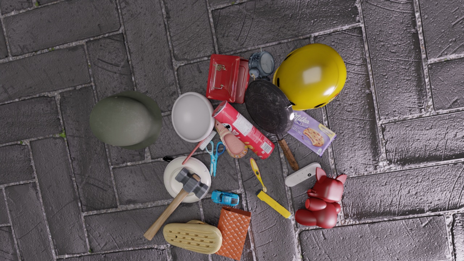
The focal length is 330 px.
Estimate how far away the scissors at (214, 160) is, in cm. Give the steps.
Edge pixels: (222, 142), (210, 174)
Actual span across the view ≈ 12.4 cm
Apparent span = √((222 − 210)² + (174 − 142)²) = 34 px
Distance from the camera = focal length × actual span / apparent span = 330 × 12.4 / 34 = 120.4 cm
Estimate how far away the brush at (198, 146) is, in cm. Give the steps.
Edge pixels: (182, 162), (216, 132)
Actual span across the view ≈ 16.6 cm
Apparent span = √((216 − 182)² + (162 − 132)²) = 45 px
Distance from the camera = focal length × actual span / apparent span = 330 × 16.6 / 45 = 121.7 cm
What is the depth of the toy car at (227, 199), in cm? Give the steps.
Edge pixels: (211, 196), (239, 200)
Actual span across the view ≈ 10.4 cm
Apparent span = √((239 − 211)² + (200 − 196)²) = 28 px
Distance from the camera = focal length × actual span / apparent span = 330 × 10.4 / 28 = 122.6 cm
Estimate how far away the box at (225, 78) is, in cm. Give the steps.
Edge pixels: (235, 55), (229, 102)
Actual span across the view ≈ 16.3 cm
Apparent span = √((235 − 229)² + (102 − 55)²) = 47 px
Distance from the camera = focal length × actual span / apparent span = 330 × 16.3 / 47 = 114.4 cm
